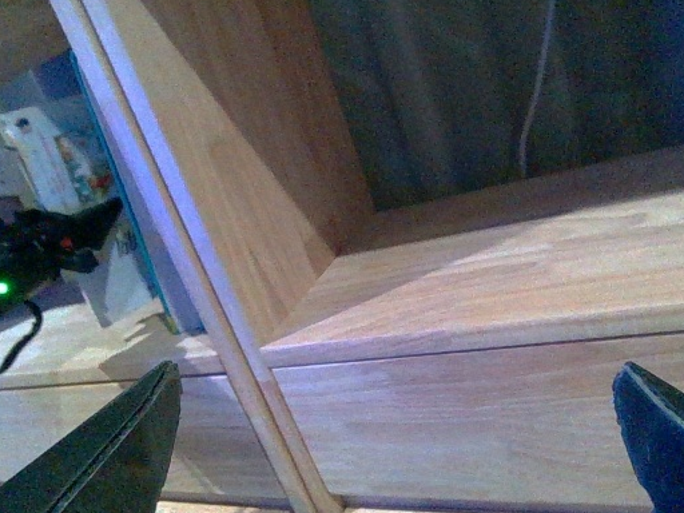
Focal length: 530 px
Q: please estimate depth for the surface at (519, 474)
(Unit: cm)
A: Depth: 38.0 centimetres.
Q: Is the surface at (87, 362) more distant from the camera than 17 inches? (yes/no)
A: yes
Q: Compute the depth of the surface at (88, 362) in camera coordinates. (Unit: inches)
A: Around 21.1 inches.
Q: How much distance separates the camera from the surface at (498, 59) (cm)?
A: 63.6 centimetres.
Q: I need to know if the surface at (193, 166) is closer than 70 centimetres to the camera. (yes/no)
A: yes
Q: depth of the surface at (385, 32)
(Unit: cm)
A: I'd say 67.1 centimetres.
